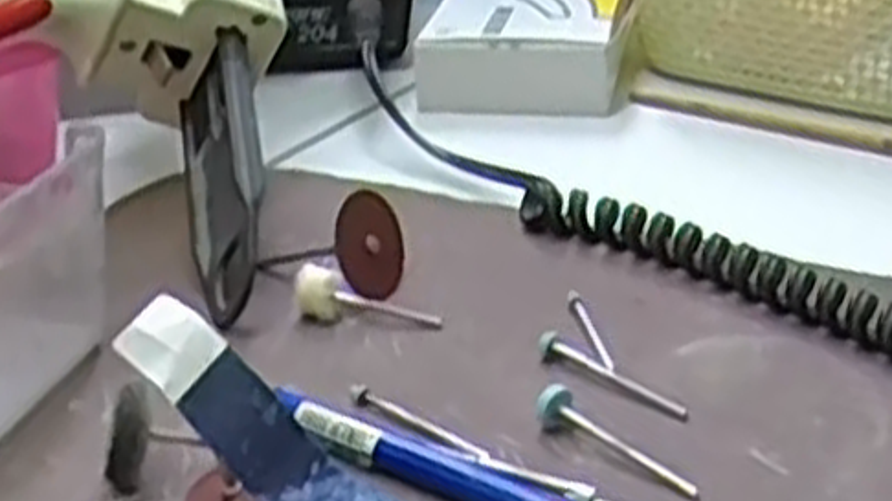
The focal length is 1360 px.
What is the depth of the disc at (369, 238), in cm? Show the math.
Edges: (369, 189), (368, 299)
Real span ≈ 3.2 cm
Span in pixels = sqrt((369 - 368)^2 + (299 - 189)^2) = 110 px
Distance = focal length * real span / span in pixels = 1360 * 3.2 / 110 = 39.6 cm
